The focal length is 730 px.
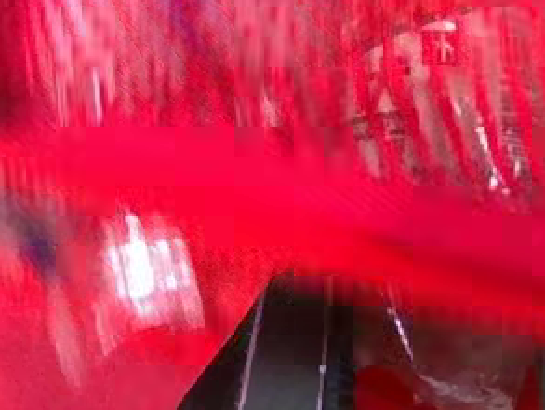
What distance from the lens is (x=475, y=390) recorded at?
0.08 meters

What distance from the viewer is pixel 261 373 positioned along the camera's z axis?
0.07 metres

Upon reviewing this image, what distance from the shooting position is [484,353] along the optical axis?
7.6 centimetres

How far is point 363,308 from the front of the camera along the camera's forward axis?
0.235 feet

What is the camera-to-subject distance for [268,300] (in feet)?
0.23

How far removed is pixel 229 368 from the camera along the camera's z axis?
0.07 meters

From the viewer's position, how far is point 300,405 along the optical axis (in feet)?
0.21

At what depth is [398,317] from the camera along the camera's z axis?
0.07m

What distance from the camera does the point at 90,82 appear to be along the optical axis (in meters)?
0.09
